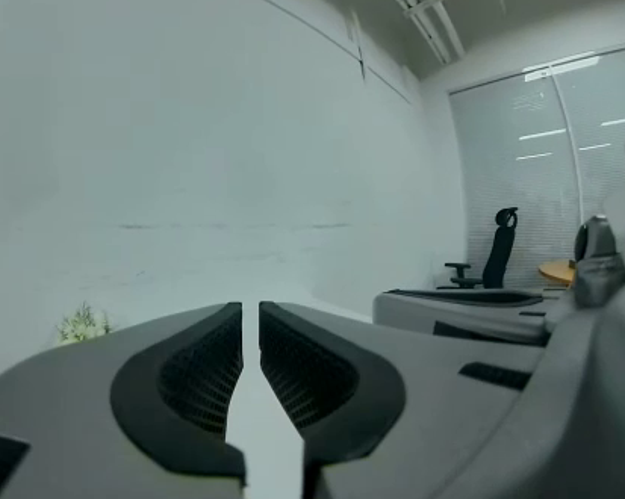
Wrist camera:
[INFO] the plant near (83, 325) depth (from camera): 13.9 inches
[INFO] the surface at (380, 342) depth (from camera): 3.3 inches
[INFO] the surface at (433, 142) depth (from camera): 93.5 inches
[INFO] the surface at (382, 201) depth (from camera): 57.5 inches
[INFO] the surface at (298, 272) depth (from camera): 37.7 inches
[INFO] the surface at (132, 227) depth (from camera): 19.0 inches
